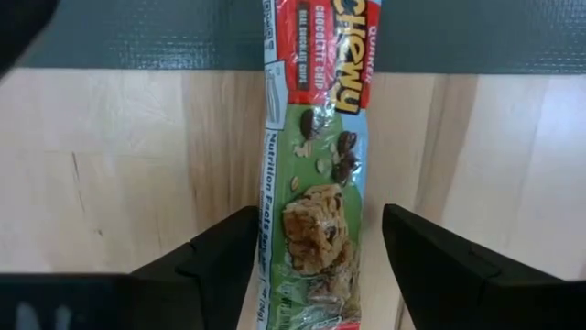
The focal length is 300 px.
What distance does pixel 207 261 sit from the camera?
0.214 feet

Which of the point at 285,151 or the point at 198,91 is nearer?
the point at 285,151

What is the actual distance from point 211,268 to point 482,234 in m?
0.129

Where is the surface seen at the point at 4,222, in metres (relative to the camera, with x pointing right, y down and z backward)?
(-0.115, 0.021, -0.116)

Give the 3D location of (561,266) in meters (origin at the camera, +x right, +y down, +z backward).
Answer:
(0.134, 0.050, -0.148)

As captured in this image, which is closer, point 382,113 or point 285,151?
point 285,151

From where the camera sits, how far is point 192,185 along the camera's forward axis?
0.119 meters

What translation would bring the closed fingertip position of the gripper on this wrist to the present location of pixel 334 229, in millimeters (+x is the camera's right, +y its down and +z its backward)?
(2, 0, 19)

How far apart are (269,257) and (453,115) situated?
9.5 centimetres

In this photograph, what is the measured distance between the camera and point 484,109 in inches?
4.85

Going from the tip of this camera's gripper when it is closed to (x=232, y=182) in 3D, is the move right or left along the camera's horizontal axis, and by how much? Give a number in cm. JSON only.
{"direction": "left", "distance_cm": 3.6}

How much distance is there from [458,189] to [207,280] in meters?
0.116

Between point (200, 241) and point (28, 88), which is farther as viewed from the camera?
point (28, 88)

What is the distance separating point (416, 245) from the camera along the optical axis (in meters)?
0.081

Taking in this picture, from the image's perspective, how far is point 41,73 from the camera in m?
0.104

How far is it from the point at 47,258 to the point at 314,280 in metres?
0.112

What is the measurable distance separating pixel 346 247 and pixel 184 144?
2.83 inches

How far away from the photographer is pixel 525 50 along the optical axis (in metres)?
0.118

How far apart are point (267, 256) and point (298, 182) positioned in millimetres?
25

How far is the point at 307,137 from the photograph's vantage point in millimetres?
85

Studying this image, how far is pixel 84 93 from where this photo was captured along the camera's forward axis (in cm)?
10.8

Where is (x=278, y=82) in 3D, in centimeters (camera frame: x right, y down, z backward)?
(-0.5, -2.4, -8.2)

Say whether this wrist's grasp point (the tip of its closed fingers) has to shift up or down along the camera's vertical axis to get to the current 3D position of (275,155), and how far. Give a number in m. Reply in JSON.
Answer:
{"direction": "up", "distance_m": 0.023}

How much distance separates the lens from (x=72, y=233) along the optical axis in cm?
11.9

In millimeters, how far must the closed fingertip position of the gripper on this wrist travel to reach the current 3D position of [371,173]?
30
